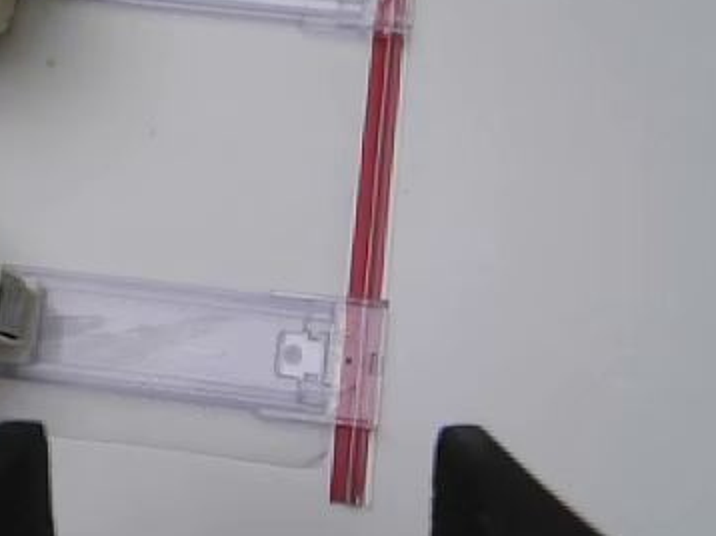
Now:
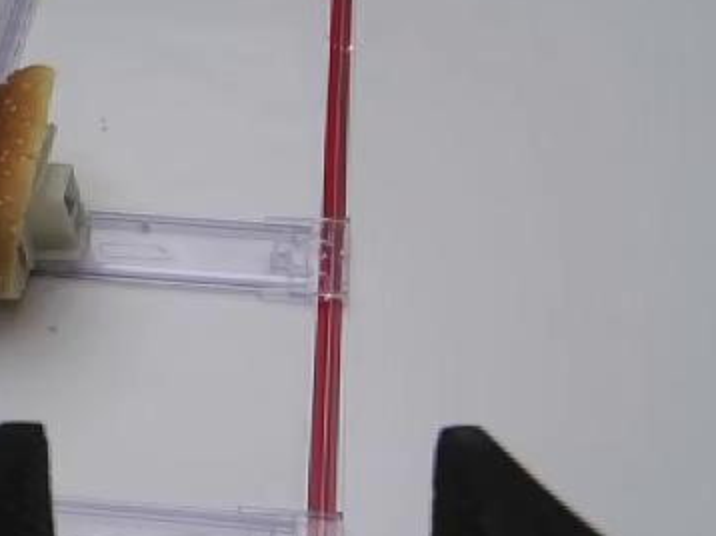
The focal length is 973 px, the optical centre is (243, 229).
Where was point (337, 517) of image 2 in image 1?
[381, 305]
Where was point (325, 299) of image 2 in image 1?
[382, 33]
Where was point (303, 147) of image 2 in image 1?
out of view
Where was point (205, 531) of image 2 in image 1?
[231, 313]
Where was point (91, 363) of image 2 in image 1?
[97, 109]
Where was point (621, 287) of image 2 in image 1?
out of view
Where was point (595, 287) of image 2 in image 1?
out of view
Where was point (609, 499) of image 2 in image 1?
[700, 289]
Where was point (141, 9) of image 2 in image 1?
out of view
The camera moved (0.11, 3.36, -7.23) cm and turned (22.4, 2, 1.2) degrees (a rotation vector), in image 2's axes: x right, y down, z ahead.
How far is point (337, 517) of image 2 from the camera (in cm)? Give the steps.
In image 1: (381, 305)
Lens distortion: small
Corrected for the turn = (381, 305) rotated by (-22.4, -2, -1.2) degrees = (366, 717)
Shift in y = 717 - 517 = 200 px
Pixels from centre = 717 - 229 = 488 px
Depth = (focal length * move down - pixels from centre * move ahead) / shift = (973 * 3.36 - 488 * (-7.23)) / 200 = (3269.28 - (-3528.24)) / 200 = 6797.52 / 200 = 34.0 cm
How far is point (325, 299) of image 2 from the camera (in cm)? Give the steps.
In image 1: (382, 33)
Lens distortion: small
Corrected for the turn = (382, 33) rotated by (-22.4, -2, -1.2) degrees = (347, 416)
Shift in y = 416 - 299 = 117 px
Pixels from centre = 416 - 229 = 187 px
Depth = (focal length * move down - pixels from centre * move ahead) / shift = (973 * 3.36 - 187 * (-7.23)) / 117 = (3269.28 - (-1352.01)) / 117 = 4621.29 / 117 = 39.5 cm
